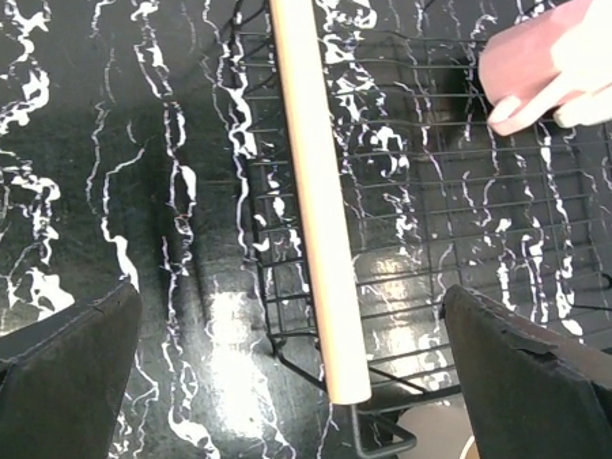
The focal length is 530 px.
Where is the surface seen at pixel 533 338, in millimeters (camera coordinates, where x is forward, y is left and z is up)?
(103, -44, -21)

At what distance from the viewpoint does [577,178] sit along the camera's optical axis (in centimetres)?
56.5

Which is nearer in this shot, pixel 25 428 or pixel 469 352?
pixel 25 428

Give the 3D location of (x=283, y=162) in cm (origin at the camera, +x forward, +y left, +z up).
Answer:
(44.3, 1.9, 5.6)

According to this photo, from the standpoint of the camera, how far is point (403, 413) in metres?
0.462

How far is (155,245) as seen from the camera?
15.73 inches

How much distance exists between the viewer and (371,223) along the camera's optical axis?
46.9 cm

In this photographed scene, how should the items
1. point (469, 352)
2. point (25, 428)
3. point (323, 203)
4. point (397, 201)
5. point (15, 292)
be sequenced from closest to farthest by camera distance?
point (25, 428), point (469, 352), point (323, 203), point (15, 292), point (397, 201)

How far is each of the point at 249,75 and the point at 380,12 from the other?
0.148 m

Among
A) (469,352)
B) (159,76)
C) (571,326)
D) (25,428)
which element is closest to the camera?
(25,428)

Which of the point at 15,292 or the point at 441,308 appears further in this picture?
the point at 441,308

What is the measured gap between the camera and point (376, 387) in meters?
0.456

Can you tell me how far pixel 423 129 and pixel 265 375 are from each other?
26.5cm

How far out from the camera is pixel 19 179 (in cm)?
36.9

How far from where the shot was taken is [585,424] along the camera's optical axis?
0.078 m

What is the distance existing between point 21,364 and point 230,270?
13.15 inches

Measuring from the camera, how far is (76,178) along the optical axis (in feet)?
1.257

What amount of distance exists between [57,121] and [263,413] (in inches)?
10.64

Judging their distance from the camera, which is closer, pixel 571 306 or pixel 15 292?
pixel 15 292

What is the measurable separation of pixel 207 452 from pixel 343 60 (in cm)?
34.6

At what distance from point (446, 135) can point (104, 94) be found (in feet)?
1.011

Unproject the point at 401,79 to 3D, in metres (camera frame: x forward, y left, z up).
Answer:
(0.494, -0.089, 0.141)

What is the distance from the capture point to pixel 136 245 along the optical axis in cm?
39.5
